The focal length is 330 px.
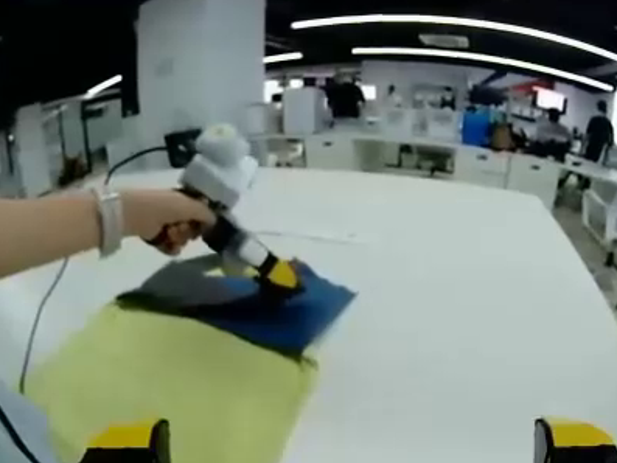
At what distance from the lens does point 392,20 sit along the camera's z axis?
15.746 ft

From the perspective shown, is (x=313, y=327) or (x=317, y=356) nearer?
(x=317, y=356)

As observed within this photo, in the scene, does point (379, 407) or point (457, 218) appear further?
point (457, 218)

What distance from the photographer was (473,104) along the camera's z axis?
543.9 centimetres

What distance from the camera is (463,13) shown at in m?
3.81

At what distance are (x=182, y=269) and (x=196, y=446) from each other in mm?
352

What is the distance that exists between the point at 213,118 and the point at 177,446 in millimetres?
3123

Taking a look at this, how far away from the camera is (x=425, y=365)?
31.1 cm

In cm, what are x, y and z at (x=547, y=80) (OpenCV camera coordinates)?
(461.6, -333.9, 488.6)

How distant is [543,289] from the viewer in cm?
42.3

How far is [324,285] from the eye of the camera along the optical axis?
18.43 inches

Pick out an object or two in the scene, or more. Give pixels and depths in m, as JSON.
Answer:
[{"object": "yellow template", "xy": [171, 403], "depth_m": 0.282}]

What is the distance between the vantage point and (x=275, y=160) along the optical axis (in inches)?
142.66

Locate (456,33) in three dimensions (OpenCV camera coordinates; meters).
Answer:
(2.528, -3.815, 4.891)

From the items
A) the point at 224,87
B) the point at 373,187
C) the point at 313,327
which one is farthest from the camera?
the point at 224,87

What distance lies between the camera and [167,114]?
3046mm

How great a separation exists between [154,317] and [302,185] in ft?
2.28

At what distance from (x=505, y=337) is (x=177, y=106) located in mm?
3368
